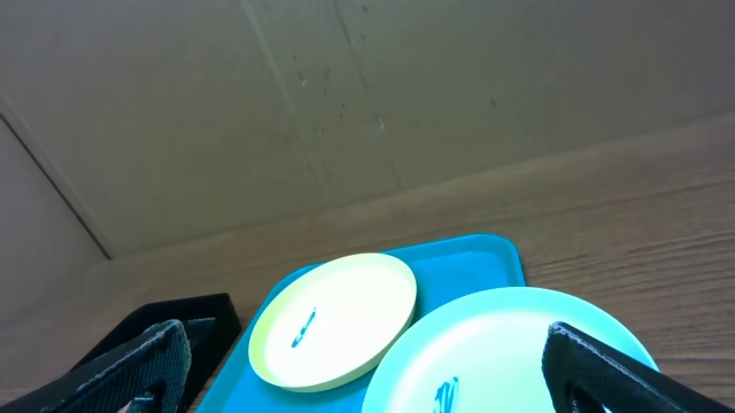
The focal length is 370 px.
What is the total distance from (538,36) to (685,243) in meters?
0.31

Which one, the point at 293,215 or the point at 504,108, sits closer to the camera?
the point at 504,108

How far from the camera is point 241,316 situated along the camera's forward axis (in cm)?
47.9

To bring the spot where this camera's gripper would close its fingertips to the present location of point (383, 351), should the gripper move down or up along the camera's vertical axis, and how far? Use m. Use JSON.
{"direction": "down", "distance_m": 0.089}

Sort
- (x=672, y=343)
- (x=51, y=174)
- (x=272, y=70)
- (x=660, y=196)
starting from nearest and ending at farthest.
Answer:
(x=672, y=343)
(x=660, y=196)
(x=272, y=70)
(x=51, y=174)

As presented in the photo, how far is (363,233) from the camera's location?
0.55 meters

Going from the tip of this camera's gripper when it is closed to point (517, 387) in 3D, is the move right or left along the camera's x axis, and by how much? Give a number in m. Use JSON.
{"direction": "right", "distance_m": 0.104}

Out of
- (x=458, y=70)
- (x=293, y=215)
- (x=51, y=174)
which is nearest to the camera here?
(x=458, y=70)

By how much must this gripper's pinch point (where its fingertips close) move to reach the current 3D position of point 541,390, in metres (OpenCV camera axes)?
(0.117, 0.087, 0.148)

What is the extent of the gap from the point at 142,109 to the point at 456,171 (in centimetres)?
59.8

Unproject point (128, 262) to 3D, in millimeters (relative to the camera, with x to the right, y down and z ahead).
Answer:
(-554, 134, 868)

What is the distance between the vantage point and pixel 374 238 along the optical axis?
52.9cm

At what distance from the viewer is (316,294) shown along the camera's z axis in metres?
0.44

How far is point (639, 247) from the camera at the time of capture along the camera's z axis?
33.0cm

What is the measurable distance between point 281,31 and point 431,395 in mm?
537

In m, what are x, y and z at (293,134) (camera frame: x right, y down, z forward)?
(-0.124, -0.123, 0.653)

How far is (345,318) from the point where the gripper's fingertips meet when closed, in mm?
307

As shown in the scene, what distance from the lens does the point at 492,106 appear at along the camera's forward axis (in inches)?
21.46

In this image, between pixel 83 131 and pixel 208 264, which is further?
pixel 83 131

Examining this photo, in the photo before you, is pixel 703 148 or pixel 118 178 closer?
pixel 703 148

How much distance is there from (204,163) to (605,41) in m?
0.69

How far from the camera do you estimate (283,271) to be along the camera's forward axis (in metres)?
0.54

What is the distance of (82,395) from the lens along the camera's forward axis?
61mm

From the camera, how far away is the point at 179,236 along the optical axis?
0.85 meters

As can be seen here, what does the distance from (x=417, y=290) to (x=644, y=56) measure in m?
0.42

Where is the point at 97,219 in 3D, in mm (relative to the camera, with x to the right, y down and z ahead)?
(-651, 35, 900)

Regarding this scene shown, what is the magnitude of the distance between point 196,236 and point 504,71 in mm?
702
